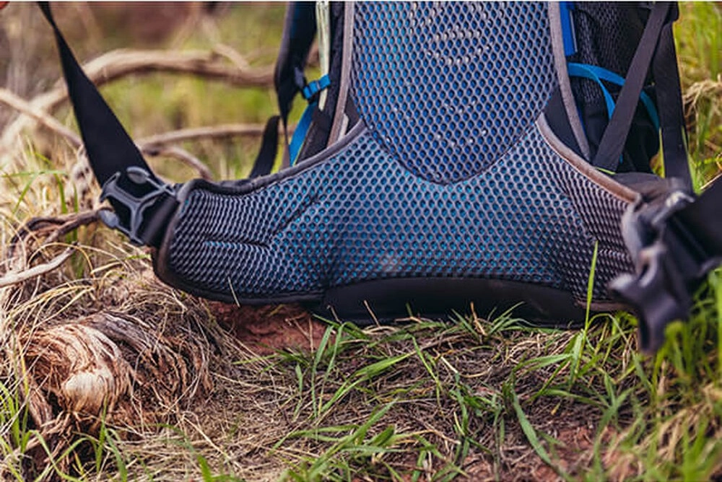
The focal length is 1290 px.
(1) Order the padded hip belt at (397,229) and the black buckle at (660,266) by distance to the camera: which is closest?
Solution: The black buckle
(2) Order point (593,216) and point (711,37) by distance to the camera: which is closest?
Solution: Point (593,216)
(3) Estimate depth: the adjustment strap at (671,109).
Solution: About 96.5 cm
